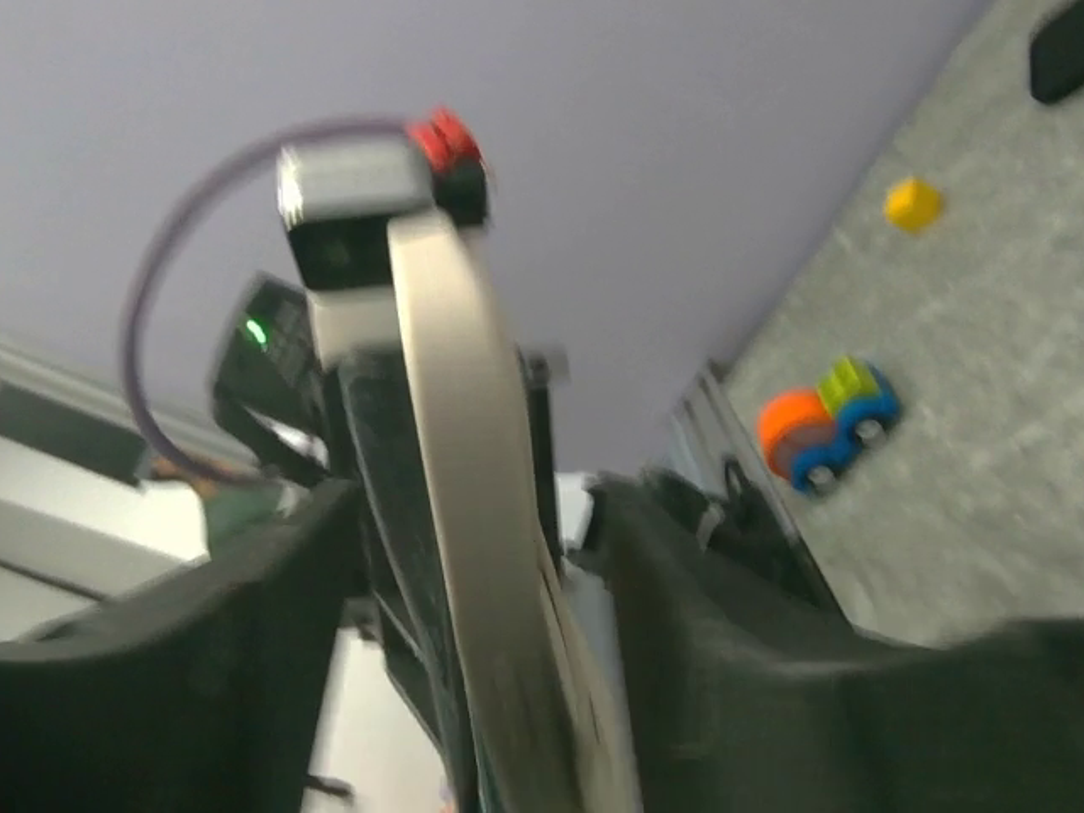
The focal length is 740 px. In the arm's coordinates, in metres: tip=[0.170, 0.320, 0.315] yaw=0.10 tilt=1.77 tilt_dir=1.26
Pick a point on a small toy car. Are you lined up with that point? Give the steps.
Small toy car: at (829, 422)
Spot straight below the gripper: right of the picture
Gap right in the picture ≈ -0.020 m
Gap up in the picture ≈ 0.326 m
Picture right, in the arm's axes = (cos(yaw), sin(yaw)) = (cos(0.10), sin(0.10)) = (0.995, 0.100)
Picture up, in the arm's axes = (-sin(yaw), cos(yaw)) = (-0.100, 0.995)
Move = gap right · picture right + gap up · picture up = -0.020 · (0.995, 0.100) + 0.326 · (-0.100, 0.995) = (-0.053, 0.322) m
Target = tip + move = (0.170, 0.320) + (-0.053, 0.322) = (0.117, 0.642) m
Distance to move = √((-0.053)² + 0.322²) = 0.326 m
Lined up (within 0.02 m)? 0.326 ≥ 0.02, so no
